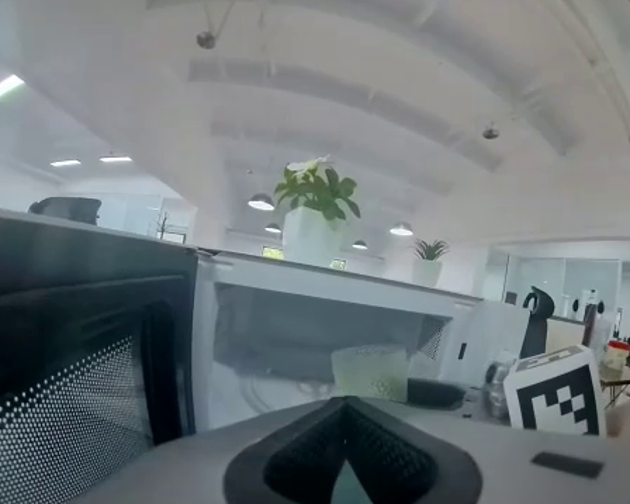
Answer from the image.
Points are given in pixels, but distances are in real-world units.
measured distance the spot at [229, 117] to the spot at [443, 294]: 4.41m.
the spot at [324, 130] distance from lens: 3.58m.
more distant: the spot at [338, 238] or the spot at [443, 294]: The spot at [338, 238].
more distant: the spot at [182, 175] or the spot at [471, 164]: The spot at [182, 175].
distance from camera to the spot at [229, 117]: 3.48m.
